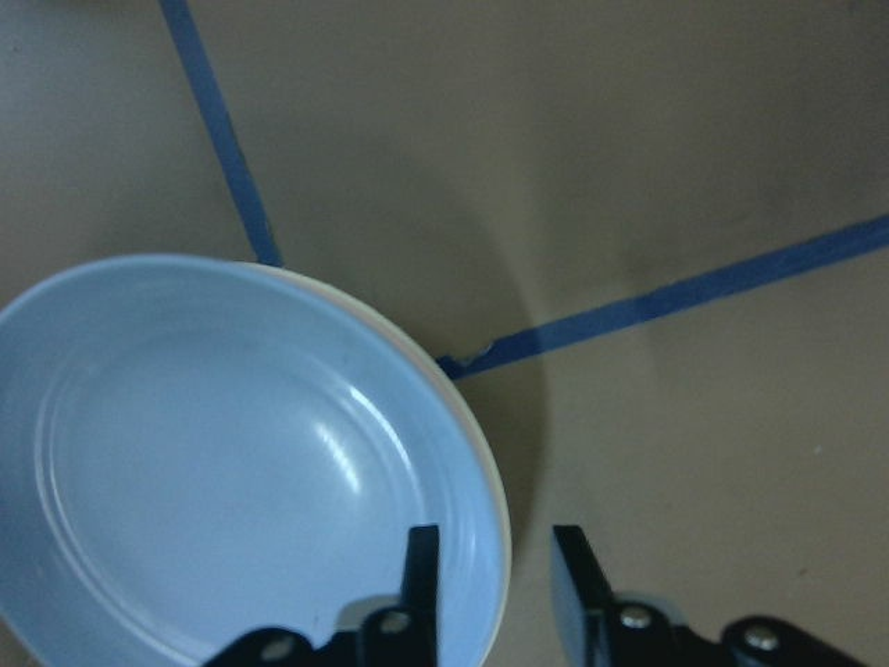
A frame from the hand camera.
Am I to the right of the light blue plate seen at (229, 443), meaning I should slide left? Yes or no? yes
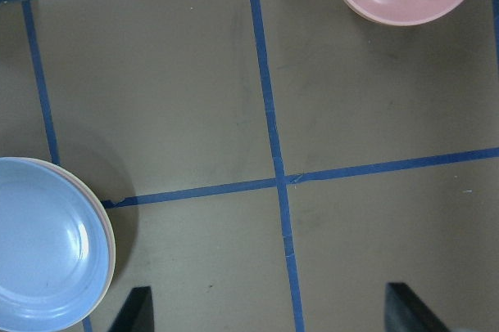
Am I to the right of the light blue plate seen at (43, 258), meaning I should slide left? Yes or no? yes
